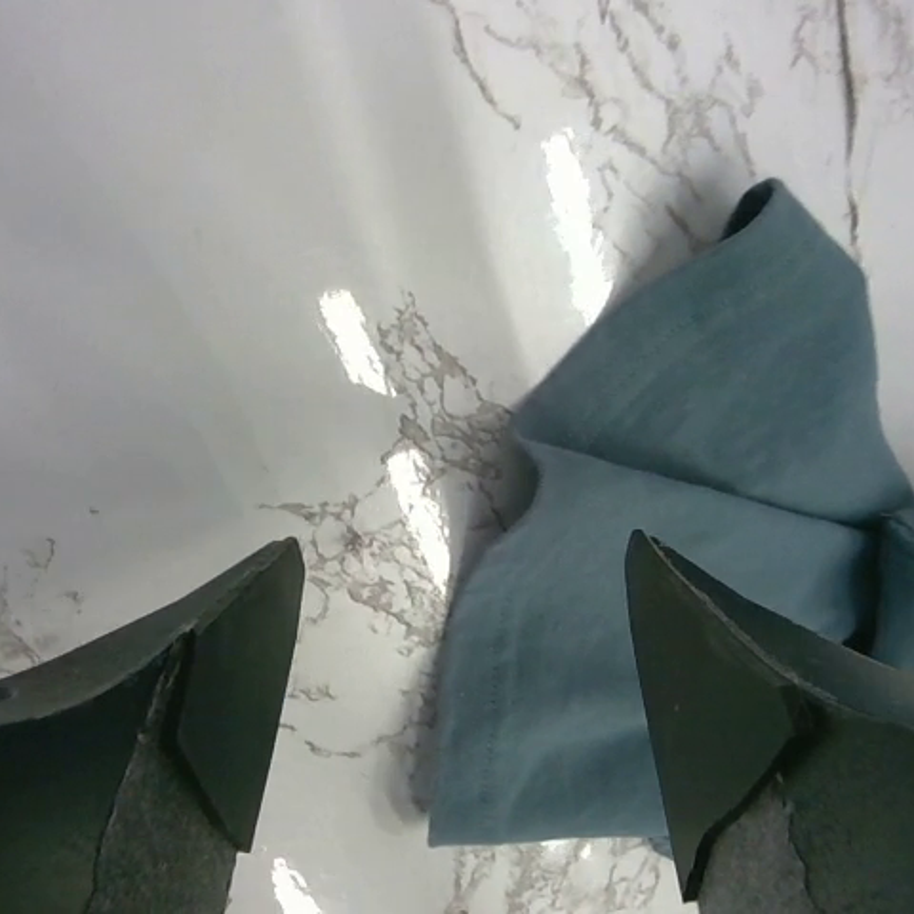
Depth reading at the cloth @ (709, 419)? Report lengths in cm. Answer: 20.8
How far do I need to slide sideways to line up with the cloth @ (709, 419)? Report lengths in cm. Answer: right: 6.9
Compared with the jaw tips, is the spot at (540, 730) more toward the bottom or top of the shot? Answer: bottom
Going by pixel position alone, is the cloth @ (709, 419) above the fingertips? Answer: yes
